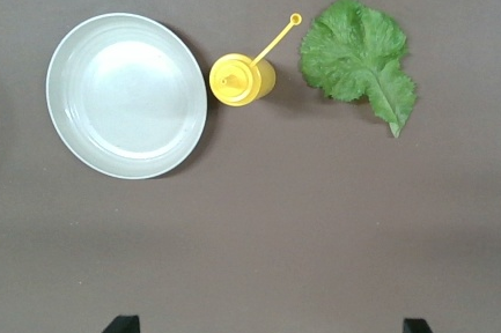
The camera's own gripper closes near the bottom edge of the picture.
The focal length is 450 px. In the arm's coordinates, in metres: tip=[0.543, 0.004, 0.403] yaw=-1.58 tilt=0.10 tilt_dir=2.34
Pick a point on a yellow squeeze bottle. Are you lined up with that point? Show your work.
Yellow squeeze bottle: pixel (241, 80)
Going straight down, the gripper lands at: (315, 154)
Offset right in the image ~ -0.059 m
Offset up in the image ~ 0.090 m
Image right, in the arm's axes = (cos(yaw), sin(yaw)) = (cos(-1.58), sin(-1.58)) = (-0.009, -1.000)
Image up, in the arm's axes = (-sin(yaw), cos(yaw)) = (1.000, -0.009)
Move = offset right * image right + offset up * image up = -0.059 * (-0.009, -1.000) + 0.090 * (1.000, -0.009) = (0.091, 0.058) m
Goal = tip + move = (0.543, 0.004) + (0.091, 0.058) = (0.634, 0.062) m
Distance to move = sqrt(0.091**2 + 0.058**2) = 0.108 m
Lined up (within 0.02 m)? 0.108 >= 0.02, so no
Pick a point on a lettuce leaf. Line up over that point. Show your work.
Lettuce leaf: pixel (354, 45)
Going straight down, the gripper lands at: (315, 154)
Offset right in the image ~ 0.047 m
Offset up in the image ~ 0.129 m
Image right, in the arm's axes = (cos(yaw), sin(yaw)) = (cos(-1.58), sin(-1.58)) = (-0.009, -1.000)
Image up, in the arm's axes = (-sin(yaw), cos(yaw)) = (1.000, -0.009)
Move = offset right * image right + offset up * image up = 0.047 * (-0.009, -1.000) + 0.129 * (1.000, -0.009) = (0.129, -0.048) m
Goal = tip + move = (0.543, 0.004) + (0.129, -0.048) = (0.672, -0.044) m
Distance to move = sqrt(0.129**2 + (-0.048)**2) = 0.138 m
Already lined up (within 0.02 m)? 0.138 >= 0.02, so no
